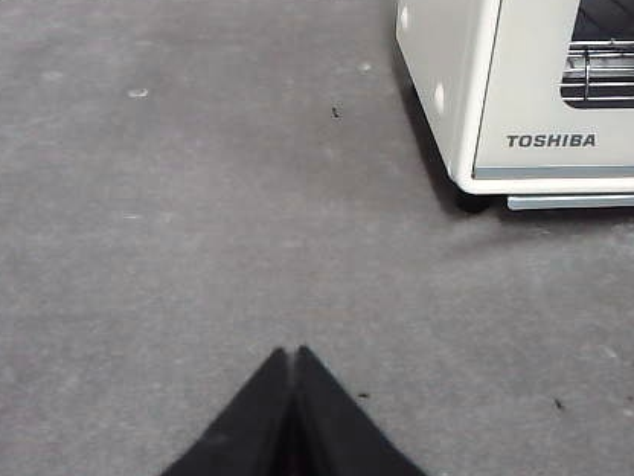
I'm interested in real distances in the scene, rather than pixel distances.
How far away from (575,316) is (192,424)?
172 millimetres

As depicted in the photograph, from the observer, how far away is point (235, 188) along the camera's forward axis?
1.300 ft

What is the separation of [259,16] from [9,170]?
12.19 inches

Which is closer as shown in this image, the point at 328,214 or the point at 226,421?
the point at 226,421

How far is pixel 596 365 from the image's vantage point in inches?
11.40

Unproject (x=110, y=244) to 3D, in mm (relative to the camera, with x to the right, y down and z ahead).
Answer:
(-105, 3, 351)

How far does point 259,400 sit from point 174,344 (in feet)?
0.666

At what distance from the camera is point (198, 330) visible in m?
0.302

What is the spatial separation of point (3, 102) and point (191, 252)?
0.235m

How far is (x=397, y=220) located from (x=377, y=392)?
12.0 centimetres

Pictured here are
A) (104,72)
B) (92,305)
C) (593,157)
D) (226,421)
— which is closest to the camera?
(226,421)

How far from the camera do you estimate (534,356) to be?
0.293 meters

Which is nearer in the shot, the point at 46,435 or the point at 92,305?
the point at 46,435

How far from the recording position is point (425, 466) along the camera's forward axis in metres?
0.250

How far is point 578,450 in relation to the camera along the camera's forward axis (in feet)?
0.841

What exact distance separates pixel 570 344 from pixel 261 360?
0.427ft

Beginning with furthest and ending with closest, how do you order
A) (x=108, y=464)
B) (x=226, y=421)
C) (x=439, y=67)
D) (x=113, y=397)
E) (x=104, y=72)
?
(x=104, y=72)
(x=439, y=67)
(x=113, y=397)
(x=108, y=464)
(x=226, y=421)

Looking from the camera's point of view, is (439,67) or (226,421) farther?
(439,67)

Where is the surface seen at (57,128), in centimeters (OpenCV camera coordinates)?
(-17.3, -7.2, 45.2)

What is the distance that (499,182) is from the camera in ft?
1.119

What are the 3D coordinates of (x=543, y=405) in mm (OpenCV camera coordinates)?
(86, 64, 273)

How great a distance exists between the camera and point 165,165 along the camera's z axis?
1.366 ft

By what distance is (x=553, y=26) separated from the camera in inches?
11.59
